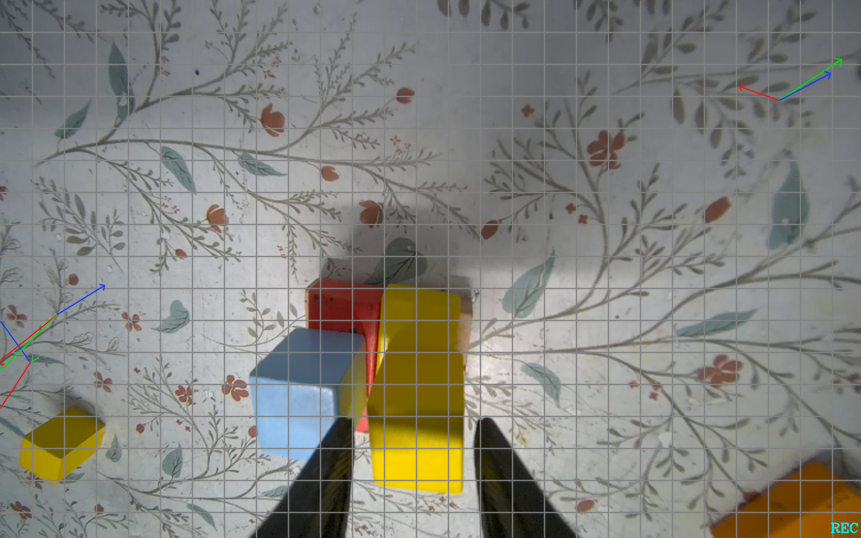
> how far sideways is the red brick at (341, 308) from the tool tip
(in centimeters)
For the fingers to line up with the red brick at (341, 308), the hand should shift 2.7 centimeters to the left.
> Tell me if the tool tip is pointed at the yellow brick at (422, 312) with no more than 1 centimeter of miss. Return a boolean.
False
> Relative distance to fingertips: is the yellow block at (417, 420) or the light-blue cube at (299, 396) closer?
Of the yellow block at (417, 420) and the light-blue cube at (299, 396), the fingers are closer to the yellow block.
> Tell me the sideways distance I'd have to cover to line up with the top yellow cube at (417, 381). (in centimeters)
Centering the tool tip on the top yellow cube at (417, 381) calls for a sideways translation of 0.2 centimeters to the right.
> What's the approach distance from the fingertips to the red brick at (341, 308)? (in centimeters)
Along the gripper's pointing direction, the red brick at (341, 308) lies ahead of the fingertips by 3.6 centimeters.
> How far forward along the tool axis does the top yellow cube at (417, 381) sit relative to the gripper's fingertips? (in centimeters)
Ignoring sideways offset, the top yellow cube at (417, 381) is ahead of the fingertips along the gripper's axis by 1.1 centimeters.
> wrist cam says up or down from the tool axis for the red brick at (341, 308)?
To be aimed dead at the red brick at (341, 308), I should move in my camera view up.
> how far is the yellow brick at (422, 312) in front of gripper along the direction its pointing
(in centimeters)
The yellow brick at (422, 312) lies ahead of the gripper tips, along the gripper axis, by 3.2 centimeters.
